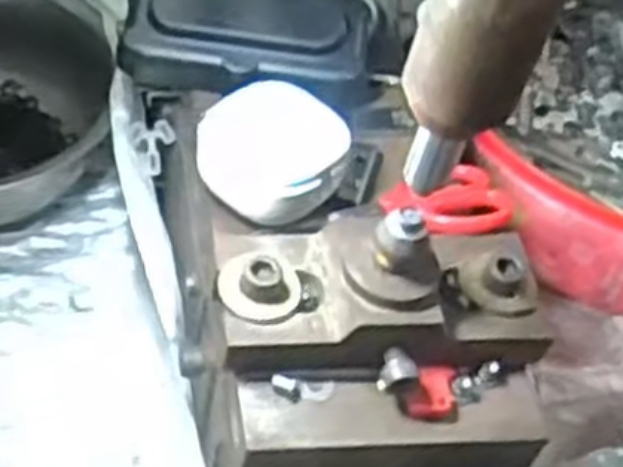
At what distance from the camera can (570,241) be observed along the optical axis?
1.823ft

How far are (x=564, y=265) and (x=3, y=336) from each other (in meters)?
0.281

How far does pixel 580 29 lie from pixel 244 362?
1.359 feet

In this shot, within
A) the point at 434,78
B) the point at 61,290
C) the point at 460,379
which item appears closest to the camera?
the point at 434,78

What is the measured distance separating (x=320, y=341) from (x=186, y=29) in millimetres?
163

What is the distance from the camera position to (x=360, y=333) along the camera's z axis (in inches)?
14.91

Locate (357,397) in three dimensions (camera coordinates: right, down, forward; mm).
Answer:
(16, 59, 386)

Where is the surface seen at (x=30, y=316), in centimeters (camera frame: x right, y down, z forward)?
(-13.5, 3.9, 50.6)

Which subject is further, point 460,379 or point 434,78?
point 460,379

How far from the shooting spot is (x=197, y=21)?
46.9cm

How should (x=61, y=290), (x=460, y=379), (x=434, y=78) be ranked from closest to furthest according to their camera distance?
(x=434, y=78) → (x=460, y=379) → (x=61, y=290)

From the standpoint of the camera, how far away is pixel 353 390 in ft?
1.272

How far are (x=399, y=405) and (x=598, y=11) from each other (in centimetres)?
40.8

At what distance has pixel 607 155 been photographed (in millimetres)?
647

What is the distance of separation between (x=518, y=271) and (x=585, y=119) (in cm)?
28.6

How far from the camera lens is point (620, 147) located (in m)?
0.660

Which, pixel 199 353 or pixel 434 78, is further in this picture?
pixel 199 353

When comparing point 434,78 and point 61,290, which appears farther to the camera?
point 61,290

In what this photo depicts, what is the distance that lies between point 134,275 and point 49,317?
0.050 meters

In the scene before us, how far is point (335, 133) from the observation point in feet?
1.408

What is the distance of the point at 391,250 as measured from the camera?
0.373 meters

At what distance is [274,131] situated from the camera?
1.398 feet

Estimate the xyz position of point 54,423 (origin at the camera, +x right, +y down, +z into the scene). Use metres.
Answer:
(-0.114, 0.085, 0.470)
